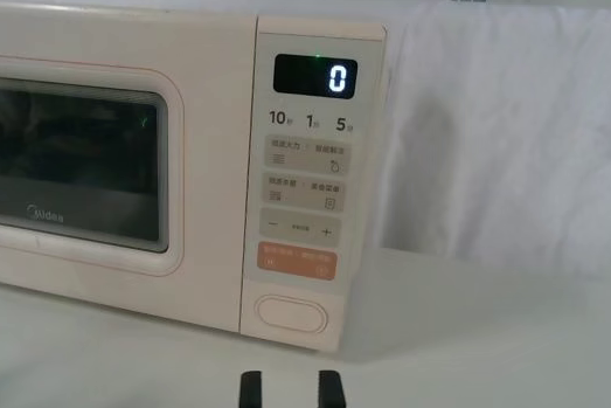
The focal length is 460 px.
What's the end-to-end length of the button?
2.2 inches.

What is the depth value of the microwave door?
14.7 inches.

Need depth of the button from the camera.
14.0 inches.

